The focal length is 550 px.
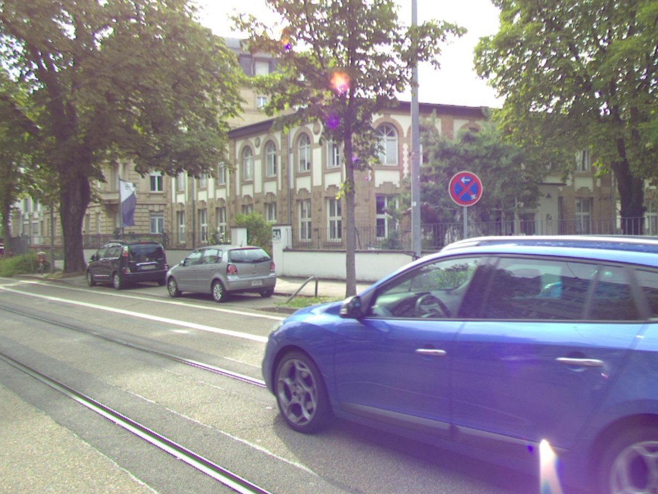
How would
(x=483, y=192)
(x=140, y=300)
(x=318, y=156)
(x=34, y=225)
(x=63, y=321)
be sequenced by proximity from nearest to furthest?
(x=483, y=192) → (x=63, y=321) → (x=140, y=300) → (x=318, y=156) → (x=34, y=225)

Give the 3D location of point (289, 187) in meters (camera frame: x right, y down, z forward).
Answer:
(-2.13, -3.22, 30.43)

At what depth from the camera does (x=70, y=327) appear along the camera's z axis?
1065cm

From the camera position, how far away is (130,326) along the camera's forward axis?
1035cm

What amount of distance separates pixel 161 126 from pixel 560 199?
20881mm

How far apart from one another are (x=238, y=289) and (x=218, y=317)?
102 inches

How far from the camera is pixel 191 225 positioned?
39.0 meters

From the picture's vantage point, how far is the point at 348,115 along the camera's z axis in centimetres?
1155

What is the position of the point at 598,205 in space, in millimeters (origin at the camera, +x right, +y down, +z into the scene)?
(15367, -2280, 29458)

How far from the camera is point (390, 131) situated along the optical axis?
2712cm

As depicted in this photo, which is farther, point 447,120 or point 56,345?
point 447,120

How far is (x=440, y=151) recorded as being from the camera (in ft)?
70.5

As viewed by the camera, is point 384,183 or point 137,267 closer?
point 137,267

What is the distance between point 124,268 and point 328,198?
459 inches

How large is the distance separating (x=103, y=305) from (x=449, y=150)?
13.0m

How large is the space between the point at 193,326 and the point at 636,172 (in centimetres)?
1610

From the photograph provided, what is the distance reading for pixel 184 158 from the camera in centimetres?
2183

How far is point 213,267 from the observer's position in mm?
14684

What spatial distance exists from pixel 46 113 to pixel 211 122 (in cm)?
669

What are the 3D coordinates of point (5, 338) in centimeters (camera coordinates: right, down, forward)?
(-511, 140, 949)

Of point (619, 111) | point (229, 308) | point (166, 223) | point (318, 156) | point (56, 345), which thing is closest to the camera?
point (56, 345)

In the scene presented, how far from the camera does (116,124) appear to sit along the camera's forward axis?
70.4 feet

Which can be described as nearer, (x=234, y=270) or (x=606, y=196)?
(x=234, y=270)
